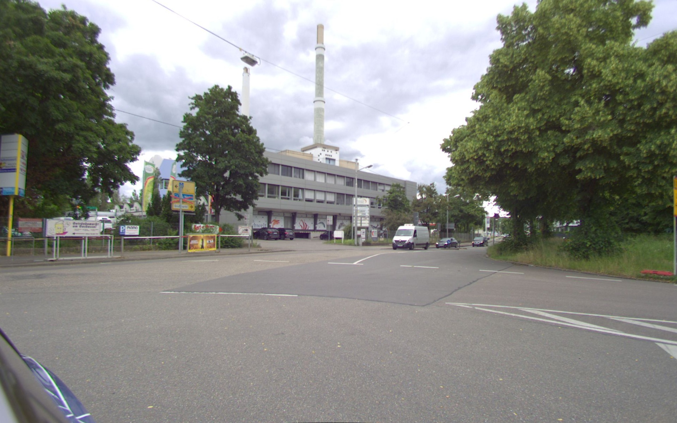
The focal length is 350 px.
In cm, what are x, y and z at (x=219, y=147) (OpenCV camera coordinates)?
(-883, -475, 2730)

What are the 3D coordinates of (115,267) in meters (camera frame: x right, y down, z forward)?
(-7.59, 1.94, 12.27)

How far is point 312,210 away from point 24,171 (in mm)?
43278

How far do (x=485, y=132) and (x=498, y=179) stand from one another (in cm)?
327

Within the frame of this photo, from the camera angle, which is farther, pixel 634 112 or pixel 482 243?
pixel 482 243

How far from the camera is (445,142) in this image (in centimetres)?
2834

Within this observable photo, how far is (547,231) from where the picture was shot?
4543 centimetres

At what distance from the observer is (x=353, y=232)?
42071mm

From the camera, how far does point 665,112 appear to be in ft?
39.9

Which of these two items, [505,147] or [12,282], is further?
[505,147]

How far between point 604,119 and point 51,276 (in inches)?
750

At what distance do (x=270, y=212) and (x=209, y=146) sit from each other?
99.9ft

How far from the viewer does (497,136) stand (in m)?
16.0

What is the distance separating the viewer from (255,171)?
25.1 m

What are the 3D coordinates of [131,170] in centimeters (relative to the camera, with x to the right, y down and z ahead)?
(-1137, -218, 1981)

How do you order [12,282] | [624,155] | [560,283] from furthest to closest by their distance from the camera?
1. [624,155]
2. [560,283]
3. [12,282]

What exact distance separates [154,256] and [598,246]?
20716 millimetres

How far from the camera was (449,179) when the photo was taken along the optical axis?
2609 cm

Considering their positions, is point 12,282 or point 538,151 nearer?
point 12,282

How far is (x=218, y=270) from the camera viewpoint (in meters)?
11.2

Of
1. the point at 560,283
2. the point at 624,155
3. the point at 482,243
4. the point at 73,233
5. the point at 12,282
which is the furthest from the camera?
the point at 482,243

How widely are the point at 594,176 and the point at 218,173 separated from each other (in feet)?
69.2

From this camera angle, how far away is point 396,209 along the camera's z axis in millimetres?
51404
